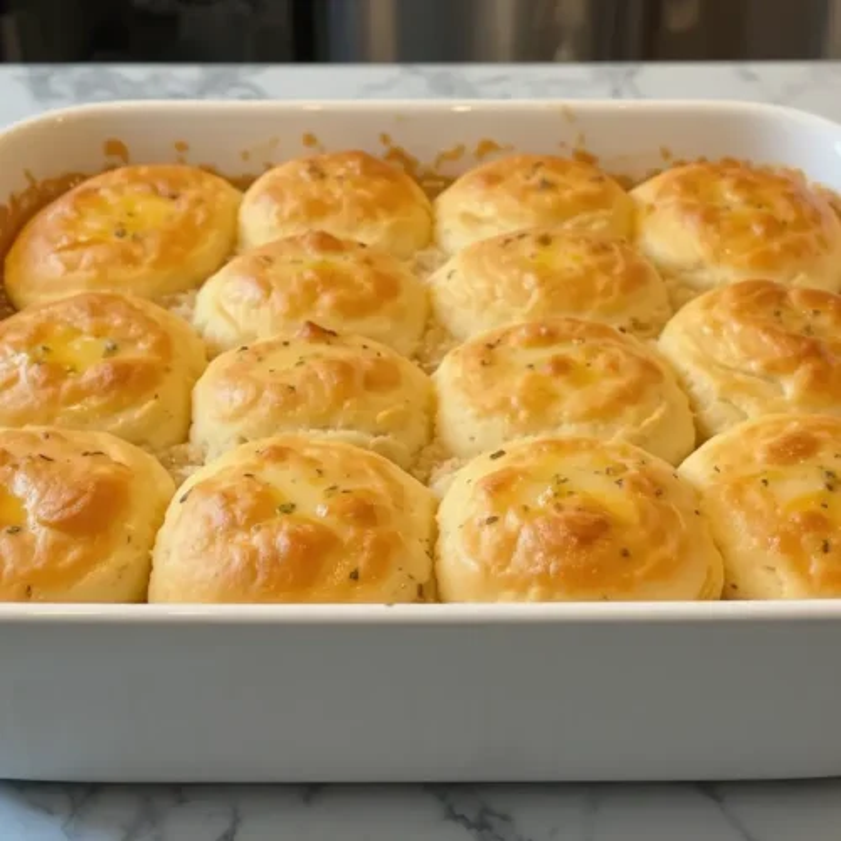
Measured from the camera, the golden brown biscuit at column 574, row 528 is 42.5 centimetres away.
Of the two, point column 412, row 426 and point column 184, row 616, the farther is point column 412, row 426.
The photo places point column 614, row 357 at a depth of 49.6 centimetres.
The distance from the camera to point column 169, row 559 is 43.5 centimetres.
